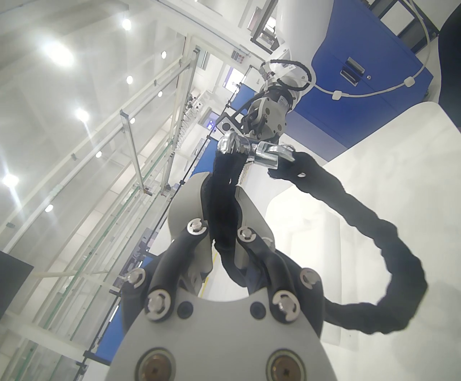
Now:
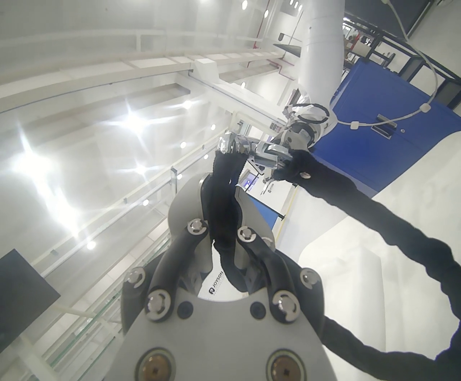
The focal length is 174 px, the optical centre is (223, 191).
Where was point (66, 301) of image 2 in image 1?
[40, 267]
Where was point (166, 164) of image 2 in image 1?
[114, 107]
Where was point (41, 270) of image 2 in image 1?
[3, 246]
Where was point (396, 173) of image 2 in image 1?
[356, 121]
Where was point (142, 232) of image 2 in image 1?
[103, 187]
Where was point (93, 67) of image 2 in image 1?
out of view
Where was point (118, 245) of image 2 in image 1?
[79, 204]
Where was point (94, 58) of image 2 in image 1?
out of view
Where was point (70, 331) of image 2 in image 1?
[54, 292]
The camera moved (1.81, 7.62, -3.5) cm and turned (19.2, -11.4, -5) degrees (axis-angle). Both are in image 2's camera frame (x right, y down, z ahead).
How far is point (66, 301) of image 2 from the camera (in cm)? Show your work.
Match in image 1: (40, 267)
Lens distortion: too large to triangulate
Depth ~ 355.5 cm
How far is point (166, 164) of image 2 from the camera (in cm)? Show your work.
Match in image 1: (114, 107)
Lens distortion: small
Corrected for the turn = (114, 107) rotated by (-19.2, 11.4, 5) degrees = (169, 169)
Disparity in y = 169 - 164 = 5 px, too small to triangulate
Depth ~ 471.9 cm
